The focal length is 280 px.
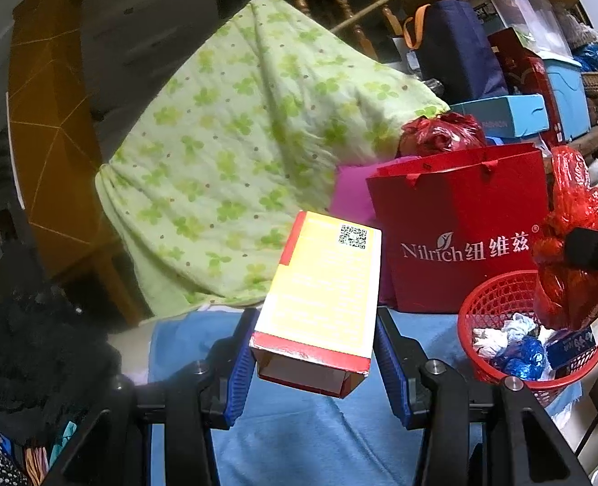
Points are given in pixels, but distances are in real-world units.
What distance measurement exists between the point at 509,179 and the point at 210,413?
1.521ft

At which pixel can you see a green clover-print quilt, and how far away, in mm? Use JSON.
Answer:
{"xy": [242, 150], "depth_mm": 1152}

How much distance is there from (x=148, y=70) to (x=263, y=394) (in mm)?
3957

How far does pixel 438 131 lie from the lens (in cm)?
52.9

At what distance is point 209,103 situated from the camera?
43.43 inches

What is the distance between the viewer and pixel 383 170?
543 millimetres

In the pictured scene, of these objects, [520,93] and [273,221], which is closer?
[520,93]

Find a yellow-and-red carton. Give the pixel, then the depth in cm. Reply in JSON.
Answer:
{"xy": [323, 290], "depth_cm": 11.4}

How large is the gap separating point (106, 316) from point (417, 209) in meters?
1.27

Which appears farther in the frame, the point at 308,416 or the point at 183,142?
the point at 183,142

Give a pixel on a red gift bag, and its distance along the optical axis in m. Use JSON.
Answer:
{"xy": [463, 222], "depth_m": 0.395}

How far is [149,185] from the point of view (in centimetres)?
110.3

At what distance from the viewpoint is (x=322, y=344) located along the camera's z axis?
9.8cm

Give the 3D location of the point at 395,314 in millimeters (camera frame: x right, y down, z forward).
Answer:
(225, 170, 613)

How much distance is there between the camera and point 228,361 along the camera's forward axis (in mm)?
84

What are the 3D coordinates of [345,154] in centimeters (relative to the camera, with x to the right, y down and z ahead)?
(15.5, -29.5, 89.0)

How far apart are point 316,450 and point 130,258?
1.18m

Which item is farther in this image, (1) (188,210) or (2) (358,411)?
(1) (188,210)

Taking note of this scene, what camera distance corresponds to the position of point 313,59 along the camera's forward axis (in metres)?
0.92

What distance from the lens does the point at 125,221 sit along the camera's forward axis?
106.1 cm
